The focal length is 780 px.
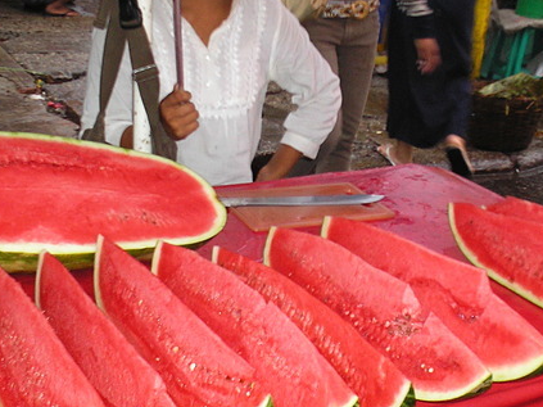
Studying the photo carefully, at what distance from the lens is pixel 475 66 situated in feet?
22.7

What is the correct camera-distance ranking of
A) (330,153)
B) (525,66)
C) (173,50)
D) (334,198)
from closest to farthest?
(334,198) < (173,50) < (330,153) < (525,66)

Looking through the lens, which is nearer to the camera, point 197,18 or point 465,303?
point 465,303

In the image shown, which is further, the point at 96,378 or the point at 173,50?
the point at 173,50

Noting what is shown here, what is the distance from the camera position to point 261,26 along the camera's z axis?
2676 mm

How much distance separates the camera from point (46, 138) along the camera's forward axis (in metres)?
1.89

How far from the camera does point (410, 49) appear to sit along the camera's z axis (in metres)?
4.65

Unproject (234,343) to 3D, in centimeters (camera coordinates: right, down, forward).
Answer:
(-6, 24, 137)

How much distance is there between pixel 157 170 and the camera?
6.35ft

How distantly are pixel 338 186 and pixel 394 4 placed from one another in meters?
2.50

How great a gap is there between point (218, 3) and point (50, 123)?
3.29 meters

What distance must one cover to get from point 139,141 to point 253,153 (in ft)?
2.02

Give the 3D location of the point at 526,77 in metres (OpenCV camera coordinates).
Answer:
(2.07, -1.02, 6.22)

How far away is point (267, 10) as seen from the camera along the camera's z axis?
107 inches

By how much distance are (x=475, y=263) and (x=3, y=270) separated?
1.02 meters

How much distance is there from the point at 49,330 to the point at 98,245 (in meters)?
0.31

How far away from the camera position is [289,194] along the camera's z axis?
6.96ft

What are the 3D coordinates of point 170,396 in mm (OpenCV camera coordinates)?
(-158, 301, 1254)

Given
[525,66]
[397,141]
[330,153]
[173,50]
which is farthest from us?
[525,66]

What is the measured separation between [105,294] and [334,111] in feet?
5.21

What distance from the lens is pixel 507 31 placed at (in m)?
7.00

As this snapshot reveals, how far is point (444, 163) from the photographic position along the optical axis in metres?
5.77
